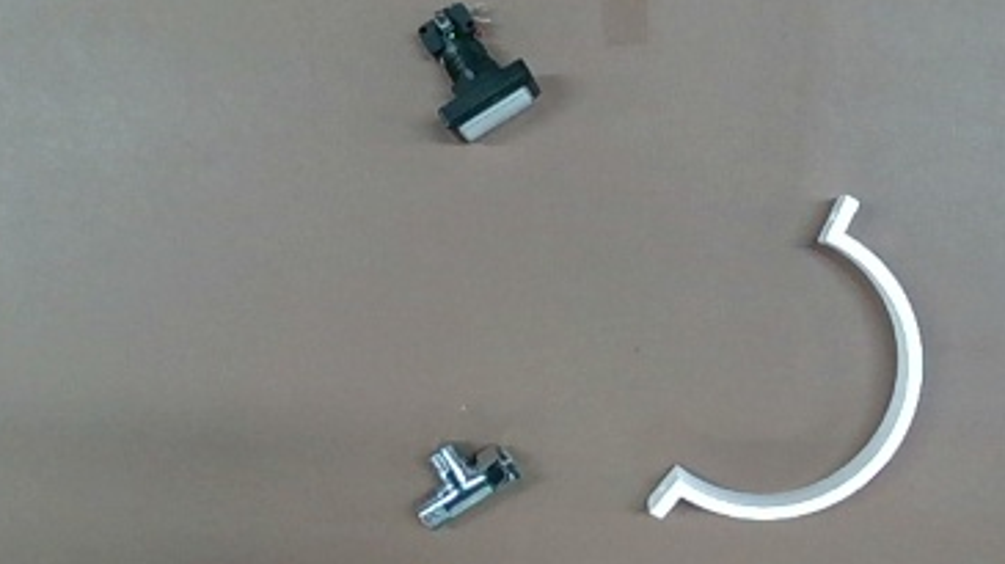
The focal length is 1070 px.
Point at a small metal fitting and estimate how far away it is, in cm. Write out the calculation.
Location: (466, 485)
Opposite edges: (441, 446), (476, 505)
Span in the image = √((476 − 441)² + (505 − 446)²) = 69 px
Actual span ≈ 3.7 cm
Distance from the camera = focal length × actual span ÷ span in the image = 1070 × 3.7 ÷ 69 = 57.4 cm
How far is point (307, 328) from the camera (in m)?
0.582
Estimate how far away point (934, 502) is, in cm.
57.8
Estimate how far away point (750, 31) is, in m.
0.547
